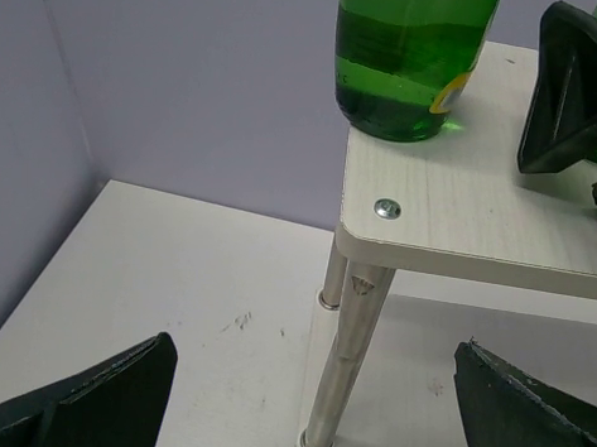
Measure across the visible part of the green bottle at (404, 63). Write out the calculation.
Actual size ~ 6.4 cm
Edges: (336, 63), (475, 63)
Size in pixels = 475 - 336 = 139 px
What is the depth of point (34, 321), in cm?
54.1
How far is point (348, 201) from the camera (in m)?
0.216
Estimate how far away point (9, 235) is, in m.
0.532
